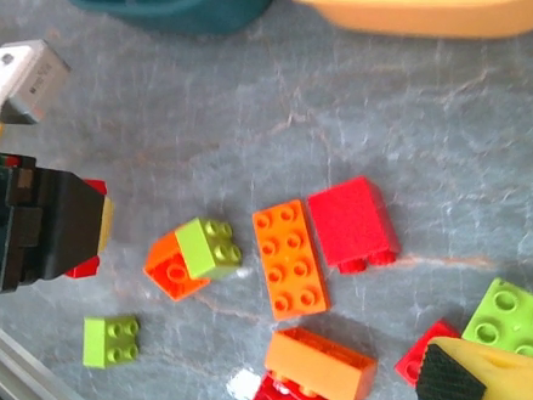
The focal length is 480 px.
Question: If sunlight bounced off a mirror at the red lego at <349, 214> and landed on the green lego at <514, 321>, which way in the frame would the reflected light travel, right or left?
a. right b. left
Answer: a

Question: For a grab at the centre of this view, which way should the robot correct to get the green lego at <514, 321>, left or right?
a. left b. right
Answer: b

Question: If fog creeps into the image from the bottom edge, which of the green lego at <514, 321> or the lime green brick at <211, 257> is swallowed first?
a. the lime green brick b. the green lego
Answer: b

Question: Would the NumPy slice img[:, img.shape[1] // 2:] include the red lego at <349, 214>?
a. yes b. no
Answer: a

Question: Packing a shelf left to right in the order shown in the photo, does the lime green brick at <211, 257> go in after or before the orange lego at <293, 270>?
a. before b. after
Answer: a

